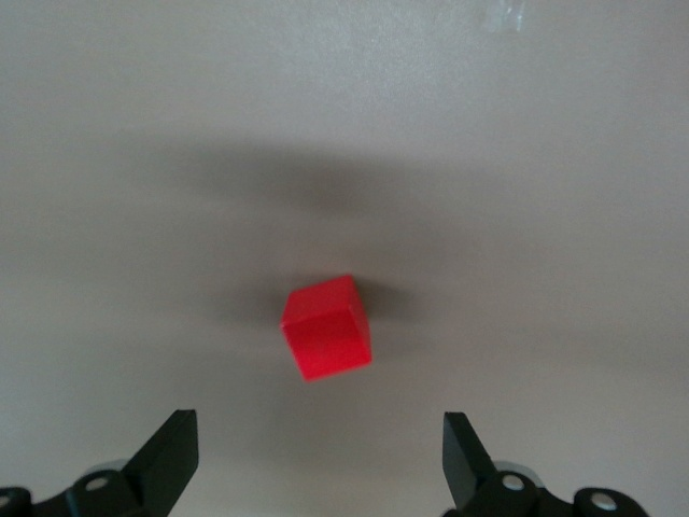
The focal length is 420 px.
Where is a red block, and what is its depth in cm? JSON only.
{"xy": [324, 323], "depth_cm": 27.0}
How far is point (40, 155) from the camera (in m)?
0.28
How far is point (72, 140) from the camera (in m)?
0.28
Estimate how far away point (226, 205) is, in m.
0.29
